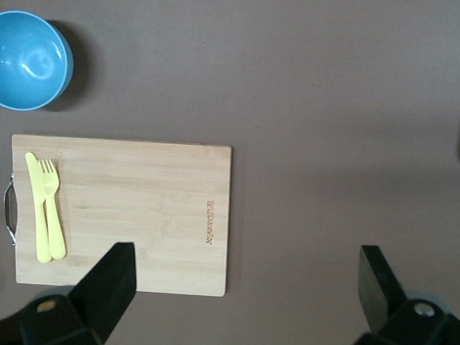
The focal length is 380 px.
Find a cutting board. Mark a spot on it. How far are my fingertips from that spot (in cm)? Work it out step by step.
Where the fingertips would meet: pixel (247, 266), depth ≈ 16.4 cm
Cutting board: pixel (158, 196), depth ≈ 57.7 cm
Ahead = object depth − fingertip depth = 57.7 − 16.4 = 41.3 cm
Right of the fingertips ≈ -16.2 cm
Down from the fingertips ≈ 5.0 cm
Straight-line distance = √(ahead² + right² + down²) = √(41.3² + (-16.2)² + 5.0²) = 44.6 cm
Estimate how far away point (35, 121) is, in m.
0.578
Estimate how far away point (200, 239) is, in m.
0.585
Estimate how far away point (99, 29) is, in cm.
56.2
